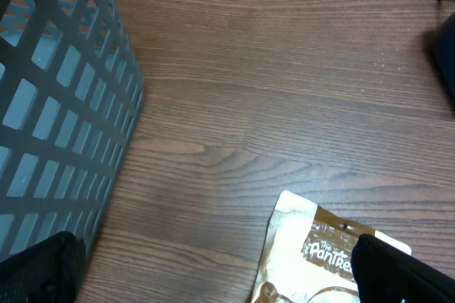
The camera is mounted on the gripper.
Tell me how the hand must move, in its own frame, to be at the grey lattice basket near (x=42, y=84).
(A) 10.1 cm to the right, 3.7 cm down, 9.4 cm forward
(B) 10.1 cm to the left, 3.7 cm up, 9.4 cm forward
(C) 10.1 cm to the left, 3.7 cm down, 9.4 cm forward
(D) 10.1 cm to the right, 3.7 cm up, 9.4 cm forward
B
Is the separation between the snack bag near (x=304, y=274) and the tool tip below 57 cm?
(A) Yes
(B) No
A
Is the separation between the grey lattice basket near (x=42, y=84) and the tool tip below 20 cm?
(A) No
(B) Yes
B
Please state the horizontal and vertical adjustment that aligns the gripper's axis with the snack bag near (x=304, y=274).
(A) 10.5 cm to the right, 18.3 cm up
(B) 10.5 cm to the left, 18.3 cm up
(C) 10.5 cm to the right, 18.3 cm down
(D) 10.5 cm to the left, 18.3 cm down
C
